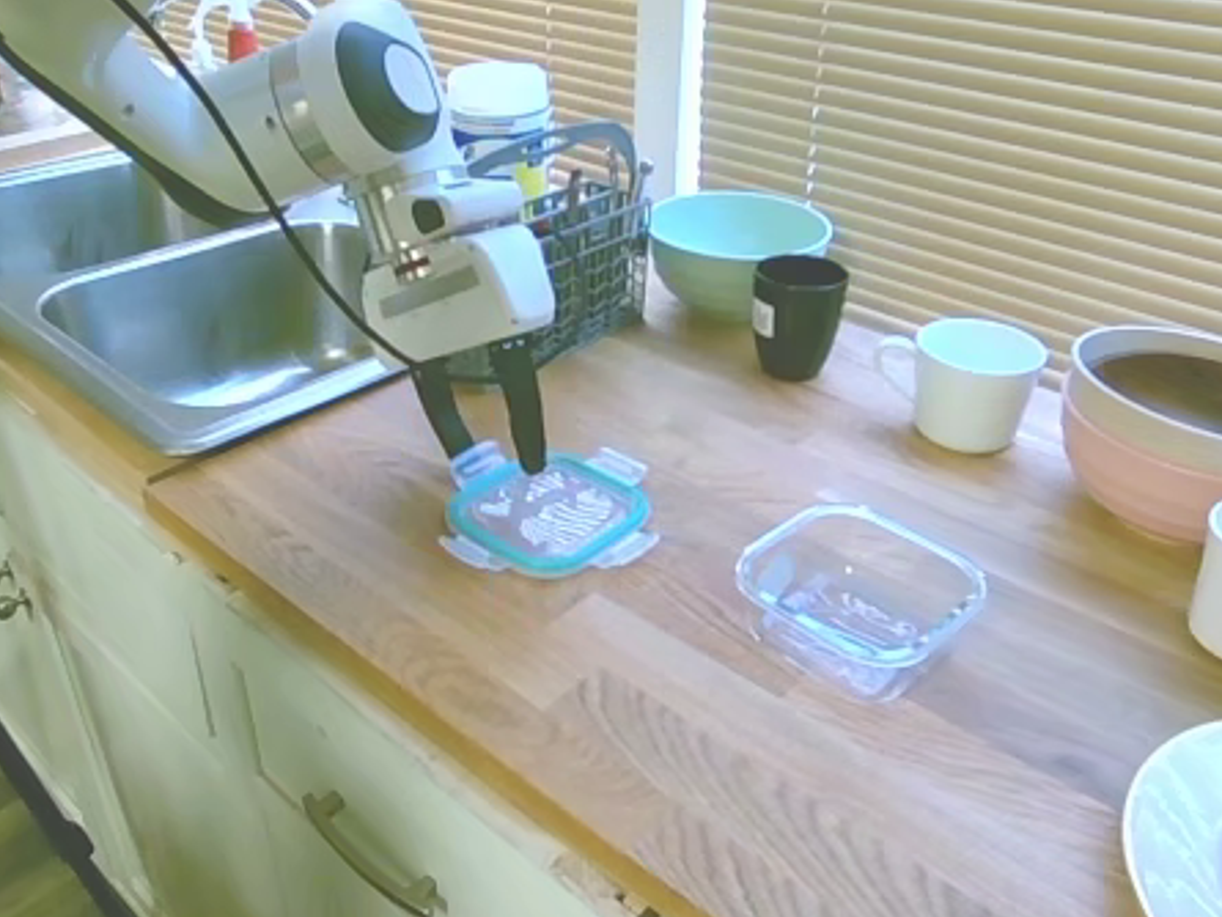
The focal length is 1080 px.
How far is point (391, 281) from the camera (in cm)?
81.8
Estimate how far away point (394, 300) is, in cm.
82.9
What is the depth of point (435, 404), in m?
0.84
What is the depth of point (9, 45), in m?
0.53
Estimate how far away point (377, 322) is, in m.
0.85
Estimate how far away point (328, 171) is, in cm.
68.5
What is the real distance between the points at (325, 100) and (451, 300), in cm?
16.9
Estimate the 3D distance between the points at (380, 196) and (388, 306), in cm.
11.1
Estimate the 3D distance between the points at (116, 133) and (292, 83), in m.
0.10
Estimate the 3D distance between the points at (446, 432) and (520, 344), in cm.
12.3
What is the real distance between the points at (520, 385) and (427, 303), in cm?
9.7
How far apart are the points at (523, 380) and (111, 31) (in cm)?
34.7
